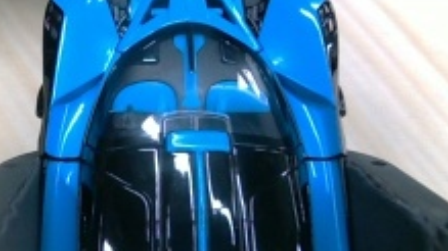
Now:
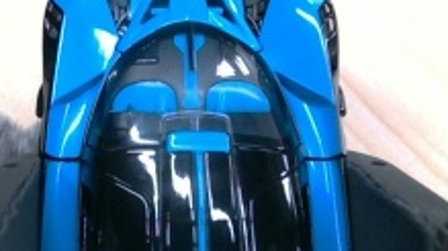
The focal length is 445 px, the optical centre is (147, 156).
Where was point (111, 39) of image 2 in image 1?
moved
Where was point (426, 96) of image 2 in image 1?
out of view
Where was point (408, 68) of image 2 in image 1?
out of view
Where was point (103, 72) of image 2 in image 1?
moved
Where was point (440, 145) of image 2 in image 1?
out of view
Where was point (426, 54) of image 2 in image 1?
out of view
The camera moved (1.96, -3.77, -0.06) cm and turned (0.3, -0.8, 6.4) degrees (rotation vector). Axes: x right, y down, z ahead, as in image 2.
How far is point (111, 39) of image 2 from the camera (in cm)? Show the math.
Same point in image 1: it moved, so can't triangulate
Estimated depth ≈ 8.9 cm
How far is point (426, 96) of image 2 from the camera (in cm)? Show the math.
Same point in image 1: out of view, so can't triangulate
Estimated depth ≈ 19.1 cm
